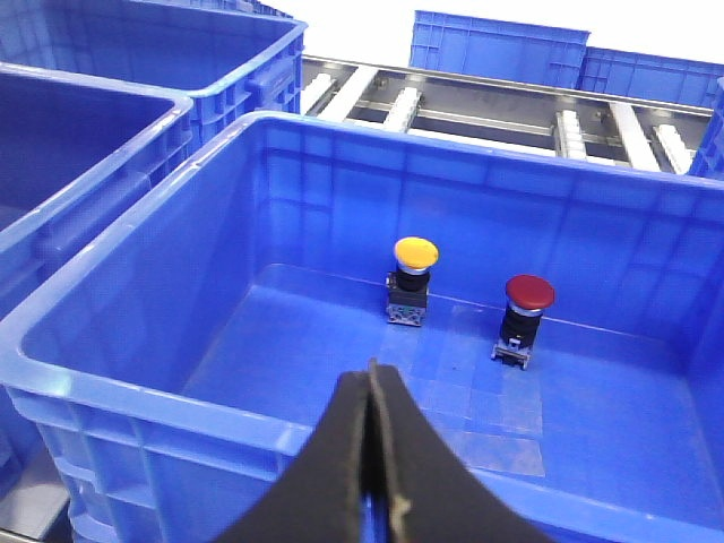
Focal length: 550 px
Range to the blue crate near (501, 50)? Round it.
112 cm.
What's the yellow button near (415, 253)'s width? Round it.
4 cm.
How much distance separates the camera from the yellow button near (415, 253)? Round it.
45 cm.
